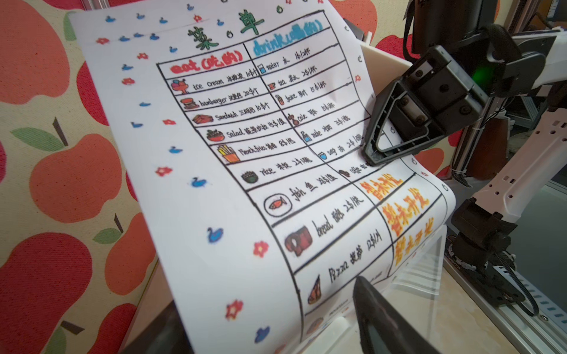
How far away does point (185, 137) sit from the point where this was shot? About 10.2 cm.
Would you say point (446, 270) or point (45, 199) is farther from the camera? Point (446, 270).
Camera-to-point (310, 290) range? About 9.1 cm.
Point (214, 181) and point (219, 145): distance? About 2.6 cm.
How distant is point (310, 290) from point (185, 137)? About 9.3 cm.
